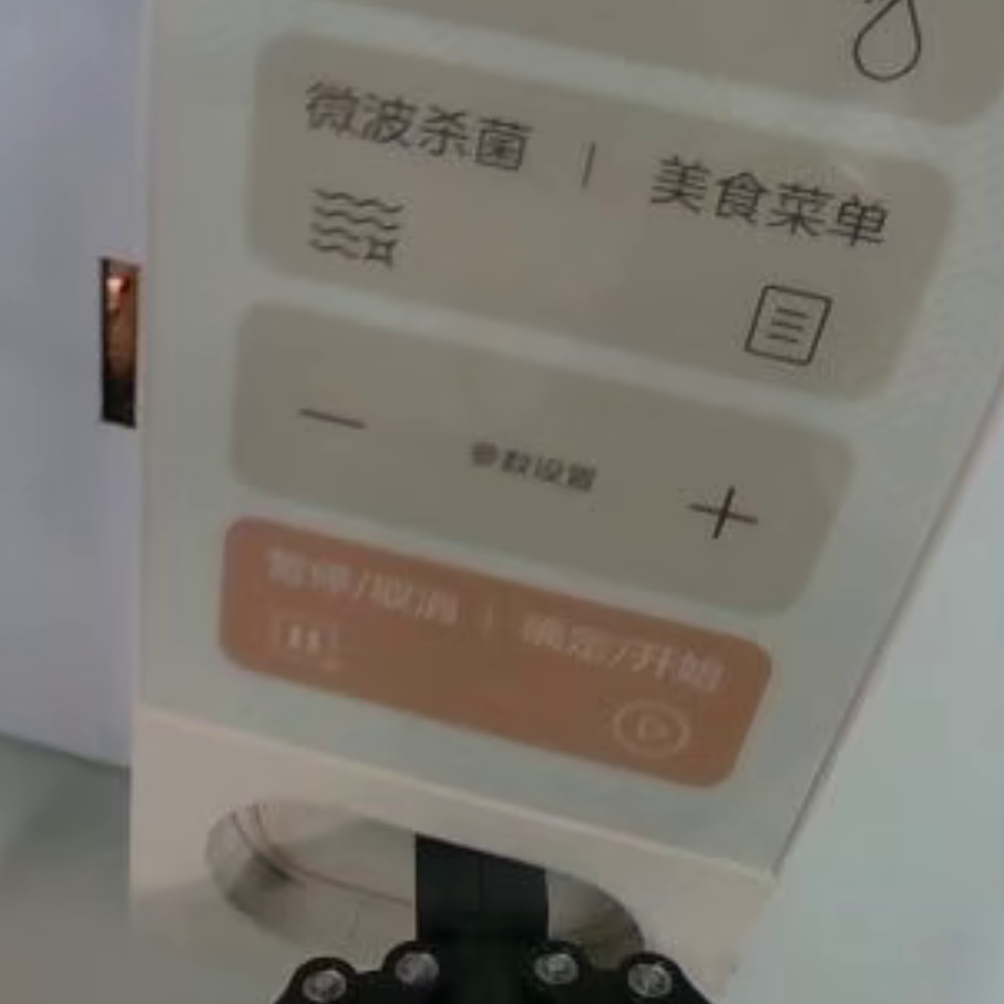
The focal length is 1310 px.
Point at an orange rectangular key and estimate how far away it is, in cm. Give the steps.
Position in the image: (497, 646)
Opposite edges: (223, 589), (752, 721)
Apparent size = sqrt((752 - 223)**2 + (721 - 589)**2) = 545 px
Physical size ~ 5.9 cm
Distance from the camera = focal length * physical size / apparent size = 1310 * 5.9 / 545 = 14.2 cm
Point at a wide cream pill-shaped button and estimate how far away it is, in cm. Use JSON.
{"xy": [297, 859], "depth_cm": 17.0}
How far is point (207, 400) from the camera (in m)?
0.131
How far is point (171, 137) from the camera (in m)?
0.116
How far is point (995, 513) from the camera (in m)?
0.328
